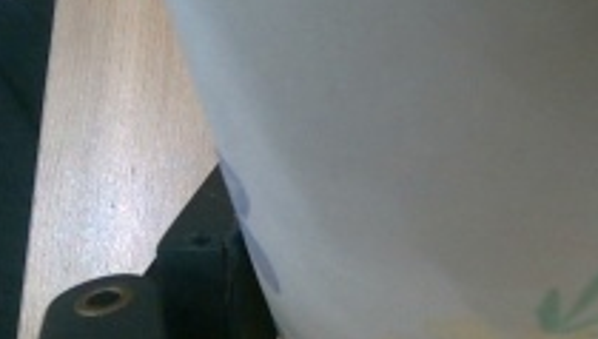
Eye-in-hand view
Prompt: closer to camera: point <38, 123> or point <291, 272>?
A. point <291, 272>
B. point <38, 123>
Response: A

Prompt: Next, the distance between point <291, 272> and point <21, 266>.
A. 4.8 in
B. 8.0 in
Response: B

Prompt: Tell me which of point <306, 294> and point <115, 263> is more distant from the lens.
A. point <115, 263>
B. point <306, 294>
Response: A

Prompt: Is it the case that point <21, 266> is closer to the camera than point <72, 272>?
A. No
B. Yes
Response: A

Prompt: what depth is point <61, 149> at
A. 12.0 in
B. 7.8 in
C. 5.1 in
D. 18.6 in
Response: B

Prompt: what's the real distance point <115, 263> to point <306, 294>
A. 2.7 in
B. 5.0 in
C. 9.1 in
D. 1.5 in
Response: B

